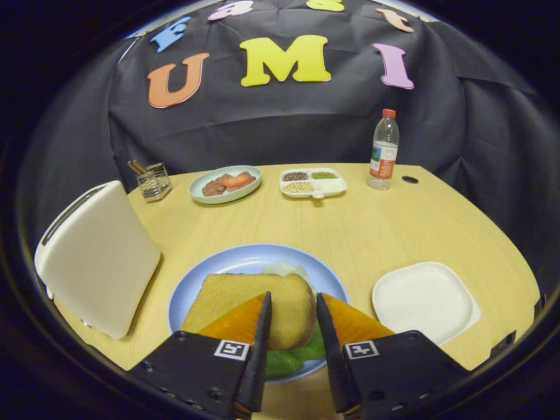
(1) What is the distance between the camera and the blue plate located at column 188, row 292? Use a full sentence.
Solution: Seen from the camera, the blue plate located at column 188, row 292 lies at a depth of 201 millimetres.
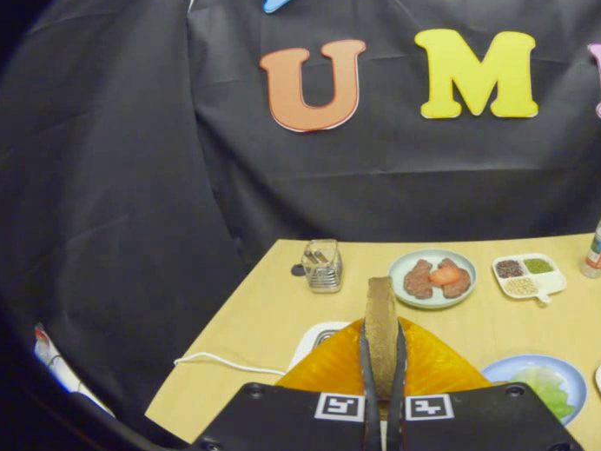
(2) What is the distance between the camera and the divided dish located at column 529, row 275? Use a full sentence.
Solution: Seen from the camera, the divided dish located at column 529, row 275 lies at a depth of 458 millimetres.
